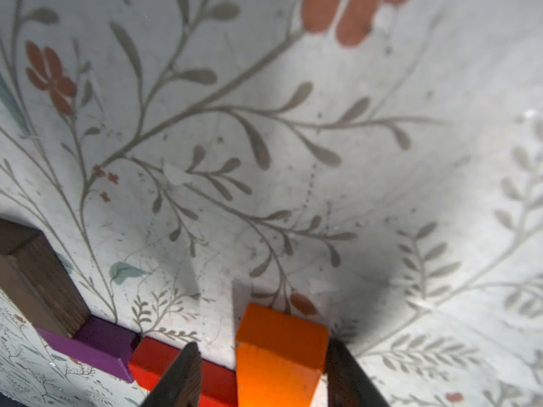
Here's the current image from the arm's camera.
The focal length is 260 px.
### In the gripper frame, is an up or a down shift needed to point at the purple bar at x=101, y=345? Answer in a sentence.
For pointing at the purple bar at x=101, y=345, the required vertical shift in the gripper's frame is down.

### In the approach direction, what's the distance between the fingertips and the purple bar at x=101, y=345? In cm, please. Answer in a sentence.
Only counting the approach direction, the purple bar at x=101, y=345 is forward of the fingertip plane by 3 cm.

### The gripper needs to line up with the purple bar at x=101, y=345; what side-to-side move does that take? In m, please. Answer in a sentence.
The left-right offset of the purple bar at x=101, y=345 with respect to the end effector is 0.09 m to the left.

